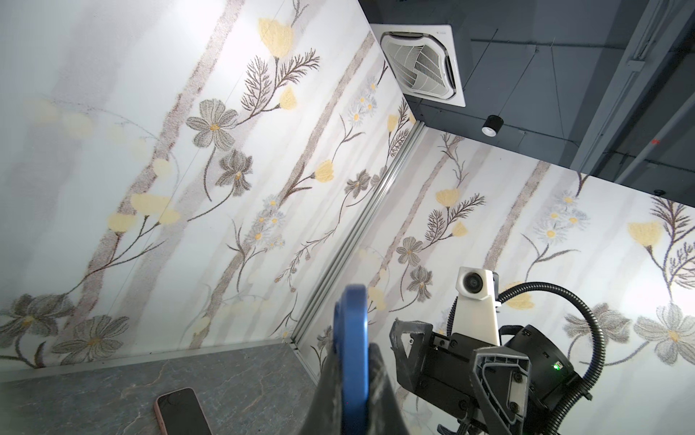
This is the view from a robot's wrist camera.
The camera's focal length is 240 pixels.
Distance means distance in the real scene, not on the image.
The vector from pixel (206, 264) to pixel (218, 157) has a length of 257mm.
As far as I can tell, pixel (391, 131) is 900mm from the camera.
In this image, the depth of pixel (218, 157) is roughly 530mm.
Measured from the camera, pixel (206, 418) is 515mm away.
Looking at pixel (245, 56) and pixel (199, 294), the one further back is pixel (199, 294).
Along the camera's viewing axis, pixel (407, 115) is 921mm out.
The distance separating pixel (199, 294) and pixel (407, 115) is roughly 860mm.
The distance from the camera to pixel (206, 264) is 609mm.
